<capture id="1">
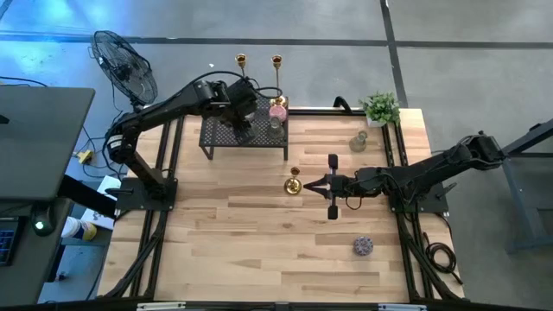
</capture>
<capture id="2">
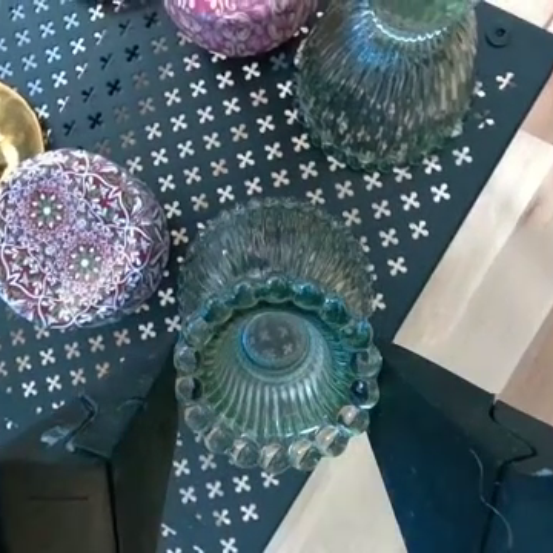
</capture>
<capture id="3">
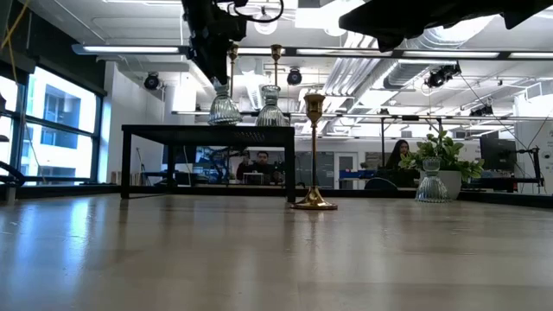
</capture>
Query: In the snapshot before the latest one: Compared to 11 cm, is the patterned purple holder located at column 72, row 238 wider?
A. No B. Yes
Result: A
